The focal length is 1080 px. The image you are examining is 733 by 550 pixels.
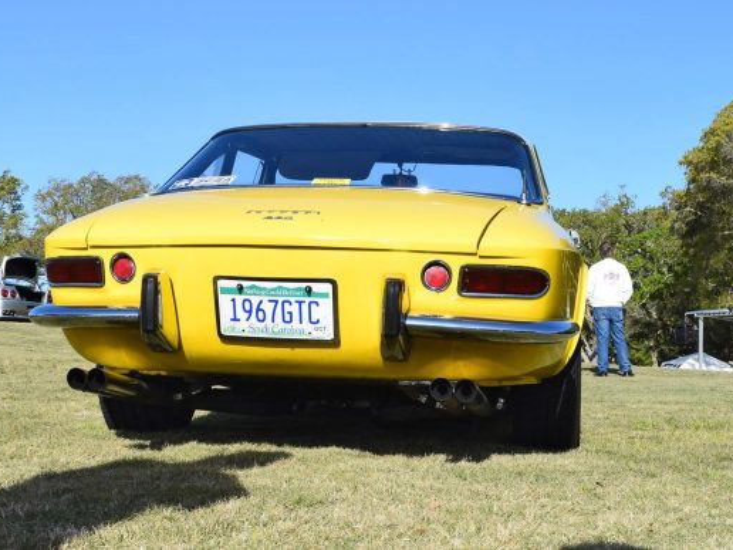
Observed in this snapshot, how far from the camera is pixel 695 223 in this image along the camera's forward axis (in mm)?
35706

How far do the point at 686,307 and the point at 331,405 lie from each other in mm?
38905

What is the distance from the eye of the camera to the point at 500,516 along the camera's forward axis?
10.1 feet

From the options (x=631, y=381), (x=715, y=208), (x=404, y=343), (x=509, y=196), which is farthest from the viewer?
(x=715, y=208)

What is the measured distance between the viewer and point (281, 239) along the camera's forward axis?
12.5 ft

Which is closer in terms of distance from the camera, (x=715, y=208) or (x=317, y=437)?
(x=317, y=437)

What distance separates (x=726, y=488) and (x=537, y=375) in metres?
0.82

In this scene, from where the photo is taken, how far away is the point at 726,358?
43.7 m

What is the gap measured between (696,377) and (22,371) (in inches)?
285

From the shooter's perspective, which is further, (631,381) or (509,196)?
(631,381)

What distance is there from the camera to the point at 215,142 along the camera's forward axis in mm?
5232

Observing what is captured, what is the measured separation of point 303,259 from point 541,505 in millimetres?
1180

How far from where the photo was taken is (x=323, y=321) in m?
3.78

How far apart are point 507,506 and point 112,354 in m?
1.74

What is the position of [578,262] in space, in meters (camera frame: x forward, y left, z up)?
(4.30, -0.84, 0.05)

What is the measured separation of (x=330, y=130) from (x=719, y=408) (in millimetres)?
3238

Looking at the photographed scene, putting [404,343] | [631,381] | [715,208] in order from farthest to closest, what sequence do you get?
[715,208], [631,381], [404,343]

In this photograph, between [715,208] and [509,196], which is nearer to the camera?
[509,196]

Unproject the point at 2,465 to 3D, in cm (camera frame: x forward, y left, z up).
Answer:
(387, 132, -69)

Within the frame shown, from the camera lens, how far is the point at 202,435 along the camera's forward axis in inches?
191

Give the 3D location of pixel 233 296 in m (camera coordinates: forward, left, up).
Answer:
(3.82, 0.47, -0.08)

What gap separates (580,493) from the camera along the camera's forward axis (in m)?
3.47

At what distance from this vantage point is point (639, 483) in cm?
366
